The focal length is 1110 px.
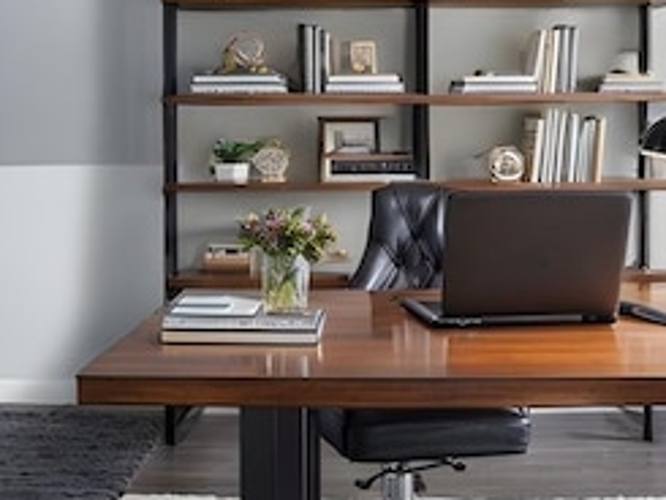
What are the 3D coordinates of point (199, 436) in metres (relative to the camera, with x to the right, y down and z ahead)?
(-0.52, 0.72, 4.32)

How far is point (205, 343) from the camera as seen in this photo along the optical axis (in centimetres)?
194

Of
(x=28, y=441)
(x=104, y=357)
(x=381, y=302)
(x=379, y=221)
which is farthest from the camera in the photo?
(x=28, y=441)

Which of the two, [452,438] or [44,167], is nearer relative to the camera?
[452,438]

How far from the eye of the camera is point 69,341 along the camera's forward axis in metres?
4.78

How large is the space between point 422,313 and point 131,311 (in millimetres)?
2732

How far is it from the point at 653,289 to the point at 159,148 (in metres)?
2.46

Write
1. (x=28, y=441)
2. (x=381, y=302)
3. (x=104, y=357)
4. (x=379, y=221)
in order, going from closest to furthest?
(x=104, y=357) → (x=381, y=302) → (x=379, y=221) → (x=28, y=441)

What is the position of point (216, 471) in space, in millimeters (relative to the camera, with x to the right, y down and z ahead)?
(-404, 753, 3825)

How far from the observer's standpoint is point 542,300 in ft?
6.95

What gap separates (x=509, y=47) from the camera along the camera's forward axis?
4.55 meters

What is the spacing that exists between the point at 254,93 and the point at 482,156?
1025 millimetres

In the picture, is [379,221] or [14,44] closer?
[379,221]

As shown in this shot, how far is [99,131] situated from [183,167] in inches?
15.2

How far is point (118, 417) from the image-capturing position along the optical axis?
15.0ft

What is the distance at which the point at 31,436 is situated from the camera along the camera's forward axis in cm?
423

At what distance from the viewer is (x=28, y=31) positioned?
431cm

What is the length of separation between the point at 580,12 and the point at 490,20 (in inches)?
14.3

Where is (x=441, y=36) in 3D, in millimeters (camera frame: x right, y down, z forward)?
(442, -876, 4528)

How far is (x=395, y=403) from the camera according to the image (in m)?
1.70

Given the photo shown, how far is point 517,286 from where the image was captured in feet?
6.90

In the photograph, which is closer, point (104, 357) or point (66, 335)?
point (104, 357)

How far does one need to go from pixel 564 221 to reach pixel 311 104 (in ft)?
7.83
